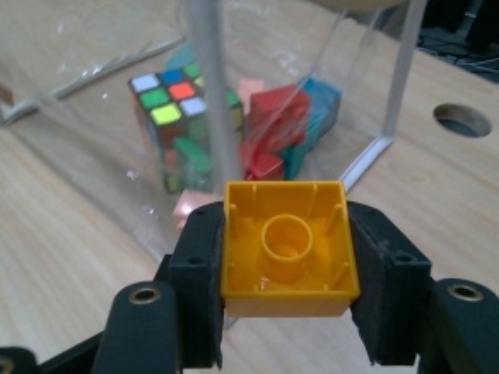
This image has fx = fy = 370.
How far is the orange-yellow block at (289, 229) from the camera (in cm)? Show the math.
Actual span ≈ 3.4 cm
Opposite edges: (289, 181), (289, 316)
Span in the image = 316 - 181 = 135 px
Distance = focal length * actual span / span in the image = 370 * 3.4 / 135 = 9.3 cm
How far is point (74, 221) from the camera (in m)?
0.233
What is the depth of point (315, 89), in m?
0.285
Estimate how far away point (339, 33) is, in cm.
42.4
